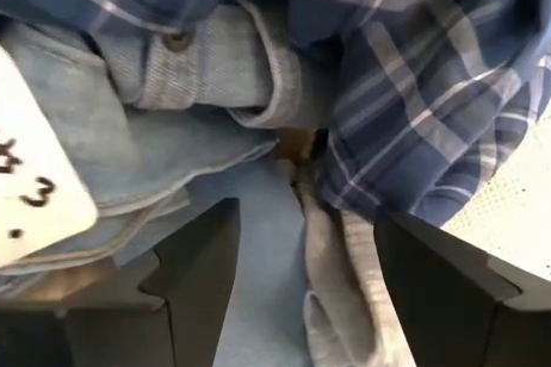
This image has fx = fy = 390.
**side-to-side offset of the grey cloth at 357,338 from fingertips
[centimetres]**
1.9 to the right

